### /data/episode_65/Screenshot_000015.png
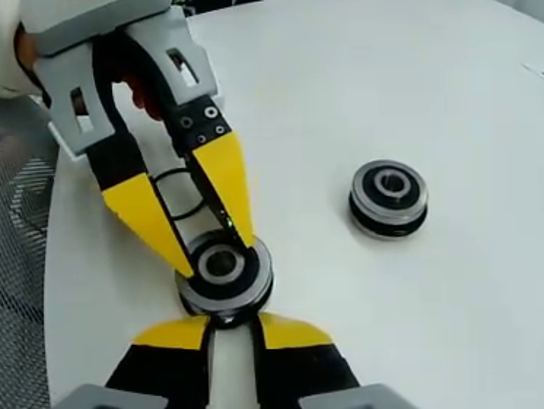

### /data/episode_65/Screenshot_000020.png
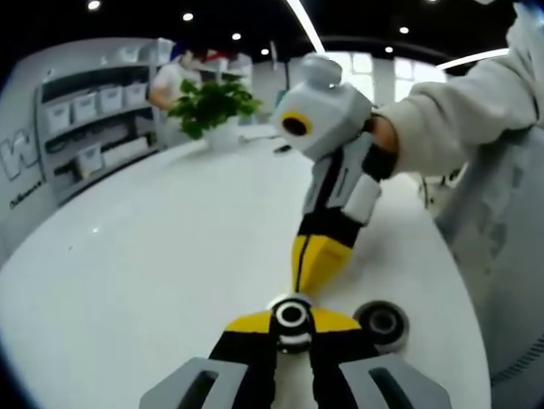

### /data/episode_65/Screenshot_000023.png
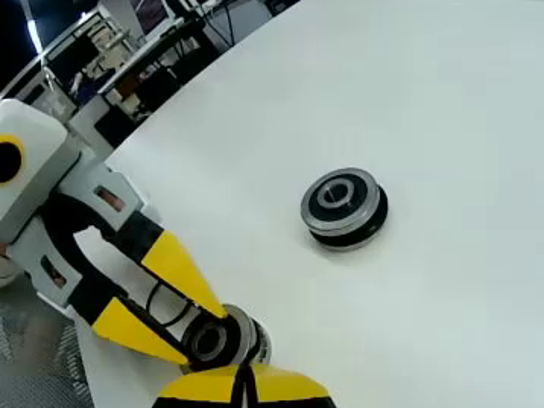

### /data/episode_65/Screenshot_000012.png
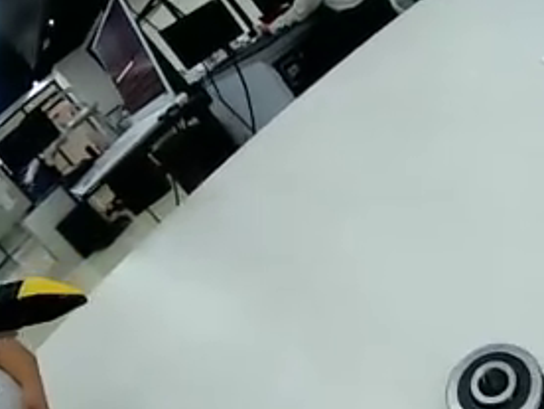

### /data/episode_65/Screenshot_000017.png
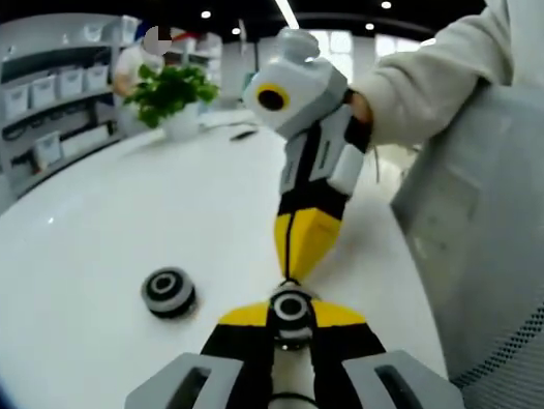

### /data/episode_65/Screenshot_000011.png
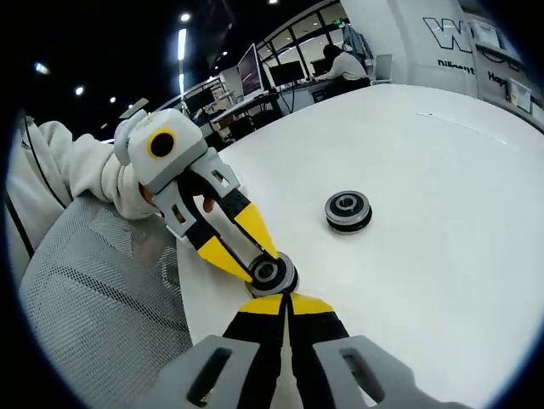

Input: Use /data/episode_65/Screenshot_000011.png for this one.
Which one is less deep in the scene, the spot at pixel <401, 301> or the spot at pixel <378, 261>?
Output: spot at pixel <401, 301>
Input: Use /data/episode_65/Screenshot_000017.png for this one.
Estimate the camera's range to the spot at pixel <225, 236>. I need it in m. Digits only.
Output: 0.221
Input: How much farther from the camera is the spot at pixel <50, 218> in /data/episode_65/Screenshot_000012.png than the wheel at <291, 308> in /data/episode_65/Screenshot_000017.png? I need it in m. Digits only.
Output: 3.362
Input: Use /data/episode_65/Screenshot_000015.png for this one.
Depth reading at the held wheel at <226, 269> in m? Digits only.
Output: 0.123
